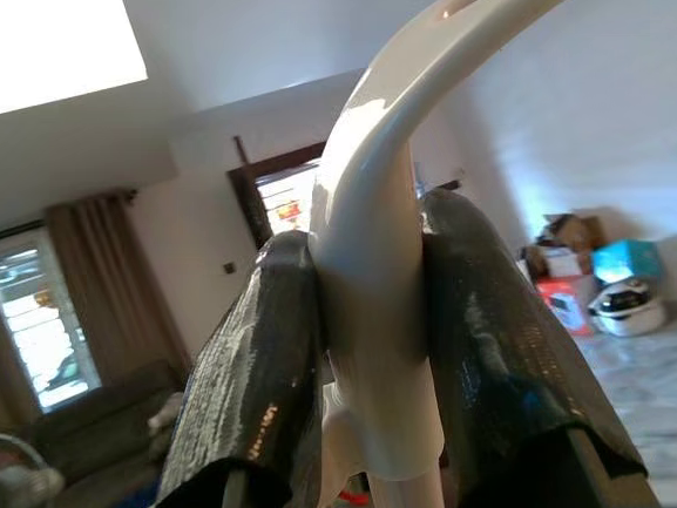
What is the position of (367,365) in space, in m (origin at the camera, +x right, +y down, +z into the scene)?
(0.005, 0.020, 0.087)

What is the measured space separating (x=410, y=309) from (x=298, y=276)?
0.066 ft

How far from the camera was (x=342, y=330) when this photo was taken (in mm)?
83

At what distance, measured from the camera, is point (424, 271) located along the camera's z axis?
78mm

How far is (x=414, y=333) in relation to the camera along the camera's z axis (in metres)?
0.082

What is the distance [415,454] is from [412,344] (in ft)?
0.095

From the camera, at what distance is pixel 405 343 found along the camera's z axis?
0.083m

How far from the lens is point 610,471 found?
73 mm

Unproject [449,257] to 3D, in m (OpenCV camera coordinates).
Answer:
(0.017, 0.000, 0.072)

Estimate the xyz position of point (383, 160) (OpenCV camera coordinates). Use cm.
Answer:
(0.6, -1.3, 6.7)

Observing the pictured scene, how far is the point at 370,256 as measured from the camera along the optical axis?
74 millimetres

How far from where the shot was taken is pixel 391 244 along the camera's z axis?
7.3 cm

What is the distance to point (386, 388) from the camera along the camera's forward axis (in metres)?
0.089

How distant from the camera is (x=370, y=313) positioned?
7.9 centimetres
